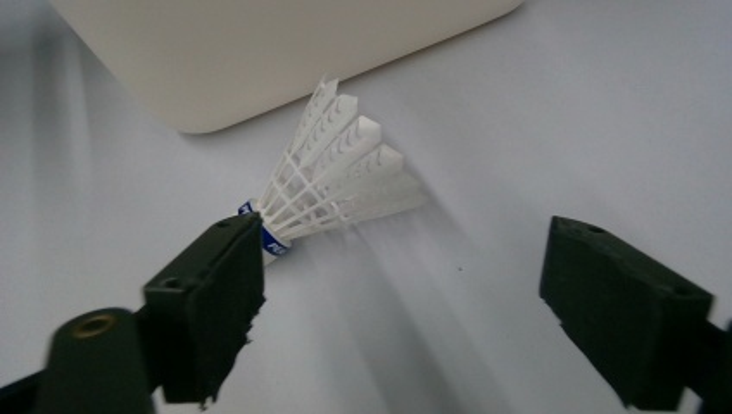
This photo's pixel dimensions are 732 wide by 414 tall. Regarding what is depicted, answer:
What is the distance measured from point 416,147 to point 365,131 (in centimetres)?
7.1

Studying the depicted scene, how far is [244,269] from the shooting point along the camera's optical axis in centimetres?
8.4

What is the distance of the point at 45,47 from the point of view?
10.65 inches

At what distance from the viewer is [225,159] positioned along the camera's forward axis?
7.78 inches

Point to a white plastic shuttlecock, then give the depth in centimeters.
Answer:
[334, 176], 13.6 centimeters

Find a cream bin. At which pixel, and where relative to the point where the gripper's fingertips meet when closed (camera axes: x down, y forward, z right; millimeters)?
(214, 59), offset (-71, 51, -75)

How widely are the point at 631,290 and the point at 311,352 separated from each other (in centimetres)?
10.9

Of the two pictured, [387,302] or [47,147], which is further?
[47,147]

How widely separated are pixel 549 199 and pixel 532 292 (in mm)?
44

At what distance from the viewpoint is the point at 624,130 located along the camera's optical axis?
0.178 metres

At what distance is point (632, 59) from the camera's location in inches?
7.87

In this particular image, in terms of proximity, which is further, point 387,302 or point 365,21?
point 365,21

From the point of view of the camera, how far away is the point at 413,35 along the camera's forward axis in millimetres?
202

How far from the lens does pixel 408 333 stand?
142 mm

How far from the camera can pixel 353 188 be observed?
0.140 meters

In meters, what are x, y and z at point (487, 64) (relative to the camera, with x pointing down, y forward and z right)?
(-0.080, 0.211, 0.069)

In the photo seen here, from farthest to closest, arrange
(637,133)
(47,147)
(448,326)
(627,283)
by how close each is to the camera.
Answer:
1. (47,147)
2. (637,133)
3. (448,326)
4. (627,283)

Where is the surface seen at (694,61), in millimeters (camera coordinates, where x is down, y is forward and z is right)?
(-76, 194, 171)

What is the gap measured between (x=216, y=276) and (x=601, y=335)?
7.8 cm
